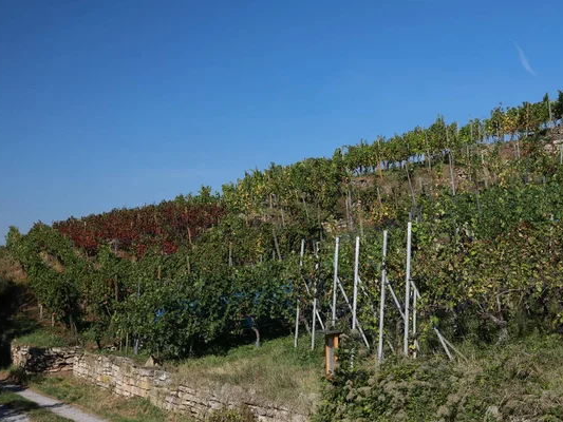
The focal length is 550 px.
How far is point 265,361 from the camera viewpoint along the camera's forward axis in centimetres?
1023

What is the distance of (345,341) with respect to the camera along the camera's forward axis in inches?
292

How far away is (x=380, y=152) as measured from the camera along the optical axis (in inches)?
1280

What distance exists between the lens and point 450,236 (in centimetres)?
947

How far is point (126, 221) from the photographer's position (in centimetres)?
2830

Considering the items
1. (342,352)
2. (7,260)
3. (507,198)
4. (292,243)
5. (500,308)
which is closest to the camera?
(342,352)

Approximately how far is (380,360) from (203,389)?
2987mm

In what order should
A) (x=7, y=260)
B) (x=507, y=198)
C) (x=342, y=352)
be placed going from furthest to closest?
(x=7, y=260), (x=507, y=198), (x=342, y=352)

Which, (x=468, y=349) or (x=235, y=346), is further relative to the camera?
(x=235, y=346)

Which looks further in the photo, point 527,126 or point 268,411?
point 527,126

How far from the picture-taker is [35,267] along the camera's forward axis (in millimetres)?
19449

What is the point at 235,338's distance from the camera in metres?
13.2

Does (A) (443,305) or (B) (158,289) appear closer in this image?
(A) (443,305)

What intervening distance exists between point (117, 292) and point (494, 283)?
33.9ft

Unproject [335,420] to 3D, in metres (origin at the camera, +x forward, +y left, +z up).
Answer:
(6.43, -0.63, -2.44)

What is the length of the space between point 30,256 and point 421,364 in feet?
63.7

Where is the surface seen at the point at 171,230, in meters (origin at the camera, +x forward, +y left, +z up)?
(25.58, 5.07, -0.90)

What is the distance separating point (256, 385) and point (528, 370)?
4.09 meters

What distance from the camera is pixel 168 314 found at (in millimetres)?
11829

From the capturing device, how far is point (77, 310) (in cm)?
1638

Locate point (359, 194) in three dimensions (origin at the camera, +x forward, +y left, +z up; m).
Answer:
(25.84, -3.65, 0.76)

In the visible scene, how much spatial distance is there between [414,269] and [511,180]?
44.9 ft

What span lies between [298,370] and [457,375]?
11.9 ft
